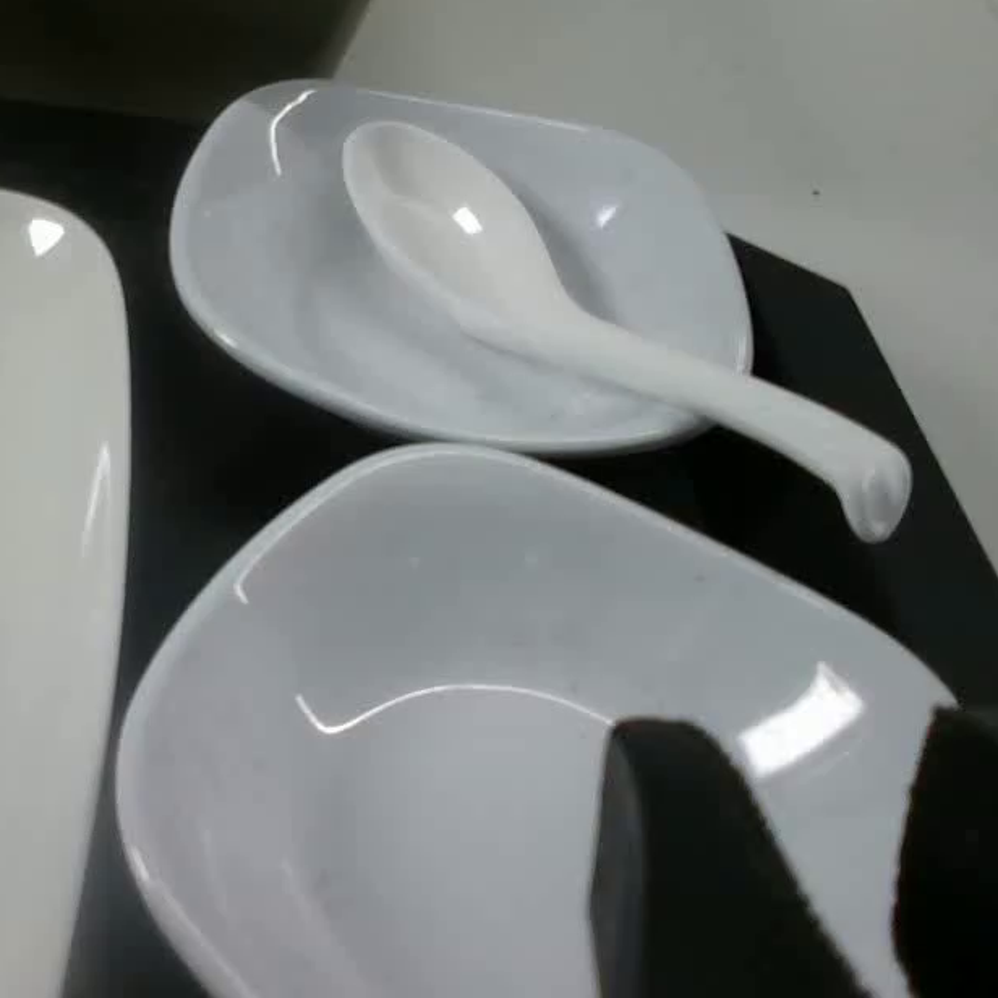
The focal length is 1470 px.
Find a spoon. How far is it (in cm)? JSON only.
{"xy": [443, 214], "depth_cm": 35.6}
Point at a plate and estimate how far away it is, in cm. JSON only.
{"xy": [465, 611], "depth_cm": 27.8}
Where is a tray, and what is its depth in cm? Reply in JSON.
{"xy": [234, 449], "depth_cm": 31.2}
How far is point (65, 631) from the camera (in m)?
0.271
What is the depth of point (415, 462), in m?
0.271
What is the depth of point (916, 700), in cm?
24.9
